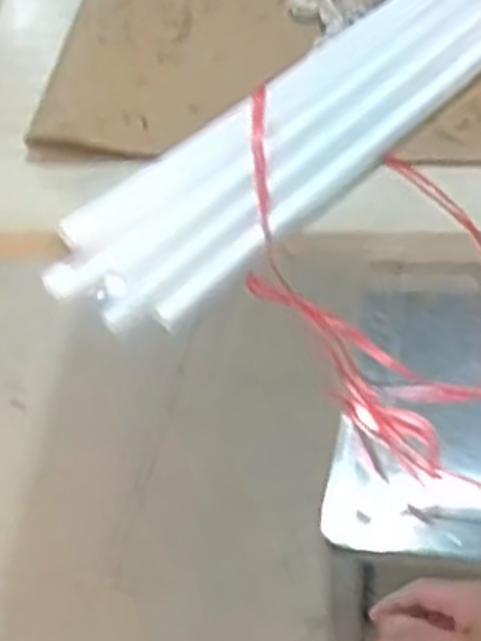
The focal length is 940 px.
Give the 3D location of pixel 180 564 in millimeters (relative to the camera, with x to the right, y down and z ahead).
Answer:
(-104, 421, 1605)

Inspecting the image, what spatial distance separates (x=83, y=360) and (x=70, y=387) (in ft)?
0.20

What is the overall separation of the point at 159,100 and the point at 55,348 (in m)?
0.99

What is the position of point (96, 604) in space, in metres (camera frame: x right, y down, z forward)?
(-0.251, 0.494, 1.612)

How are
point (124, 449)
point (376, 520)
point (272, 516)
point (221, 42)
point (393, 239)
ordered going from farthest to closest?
point (124, 449) > point (272, 516) > point (221, 42) > point (393, 239) > point (376, 520)

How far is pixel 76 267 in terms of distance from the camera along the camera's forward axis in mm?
850

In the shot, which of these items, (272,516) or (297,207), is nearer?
(297,207)

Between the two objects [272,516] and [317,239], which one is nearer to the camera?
[317,239]

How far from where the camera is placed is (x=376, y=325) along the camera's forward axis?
912 millimetres

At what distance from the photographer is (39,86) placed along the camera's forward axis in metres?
1.09

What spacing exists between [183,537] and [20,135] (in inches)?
32.60

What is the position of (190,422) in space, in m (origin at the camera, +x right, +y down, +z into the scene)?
(-0.092, 0.188, 1.721)

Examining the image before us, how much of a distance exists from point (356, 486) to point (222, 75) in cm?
53.8

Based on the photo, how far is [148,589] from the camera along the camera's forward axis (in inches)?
63.06

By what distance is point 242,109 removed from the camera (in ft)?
3.08

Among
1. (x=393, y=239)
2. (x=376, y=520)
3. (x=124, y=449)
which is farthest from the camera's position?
(x=124, y=449)

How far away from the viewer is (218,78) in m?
1.10

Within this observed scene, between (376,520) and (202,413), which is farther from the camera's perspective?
(202,413)

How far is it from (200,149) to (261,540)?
0.85 m

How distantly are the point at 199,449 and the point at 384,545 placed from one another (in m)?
0.96

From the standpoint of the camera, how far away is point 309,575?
1.54m

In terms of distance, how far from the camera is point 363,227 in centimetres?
94.4

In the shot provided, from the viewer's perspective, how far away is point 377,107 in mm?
987
